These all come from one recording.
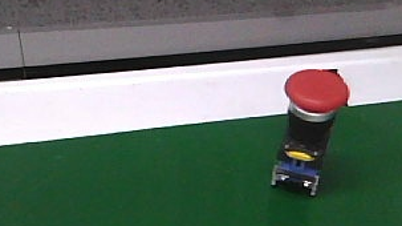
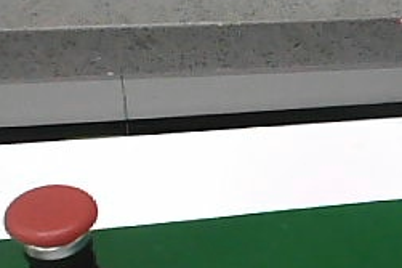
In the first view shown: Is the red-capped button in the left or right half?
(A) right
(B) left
(A)
